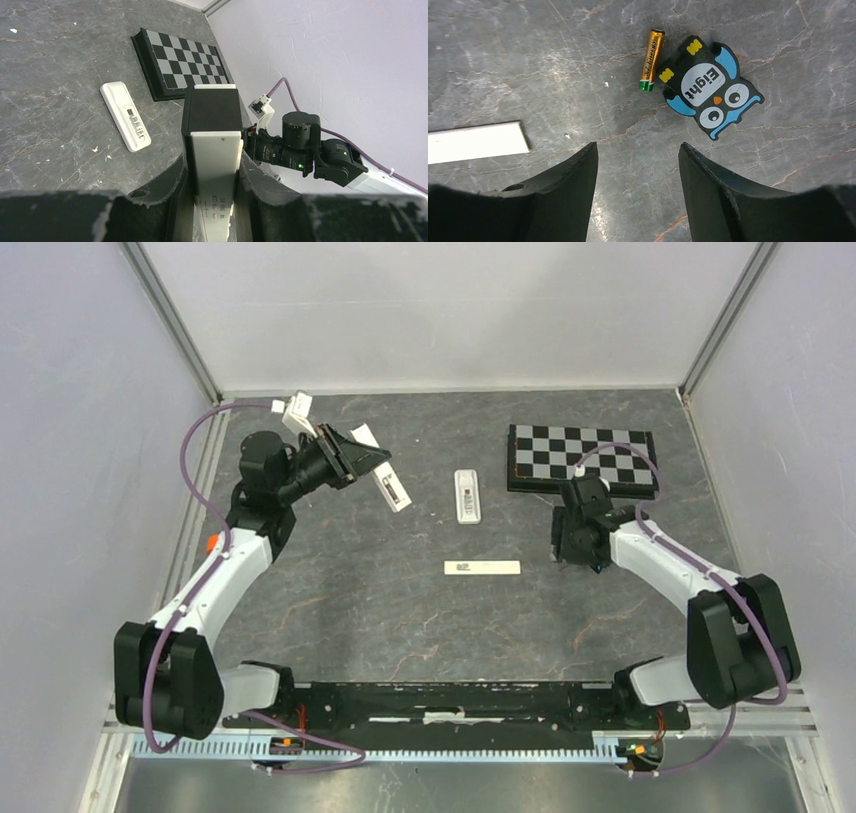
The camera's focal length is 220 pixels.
**Question:** Distance of the blue owl tile at <711, 93> from the lens in cm?
**Answer:** approximately 15.1 cm

**Question:** Distance of the spot at pixel <633, 39> from the lens in cm?
**Answer:** approximately 15.5 cm

**Question:** Distance of the spot at pixel <780, 117> from the lens in cm?
**Answer:** approximately 18.1 cm

**Question:** Distance of the spot at pixel <502, 12> from the lens in cm?
**Answer:** approximately 14.6 cm

**Question:** Distance of the spot at pixel <694, 209> from the lens in cm?
**Answer:** approximately 10.5 cm

**Question:** Distance of the spot at pixel <507, 154> from the lens in cm?
**Answer:** approximately 18.8 cm

